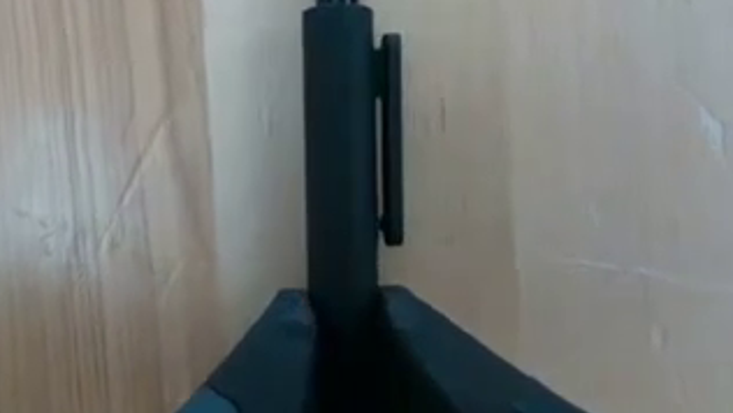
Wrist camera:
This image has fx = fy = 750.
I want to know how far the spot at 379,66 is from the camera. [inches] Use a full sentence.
From the lens, the spot at 379,66 is about 4.2 in away.
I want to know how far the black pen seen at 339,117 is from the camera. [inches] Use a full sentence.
From the lens, the black pen seen at 339,117 is about 3.9 in away.
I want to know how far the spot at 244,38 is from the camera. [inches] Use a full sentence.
From the lens, the spot at 244,38 is about 4.2 in away.
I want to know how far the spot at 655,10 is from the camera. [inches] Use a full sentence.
From the lens, the spot at 655,10 is about 4.5 in away.
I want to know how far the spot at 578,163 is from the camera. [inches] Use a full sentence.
From the lens, the spot at 578,163 is about 4.5 in away.
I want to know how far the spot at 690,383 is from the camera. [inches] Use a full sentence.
From the lens, the spot at 690,383 is about 4.6 in away.
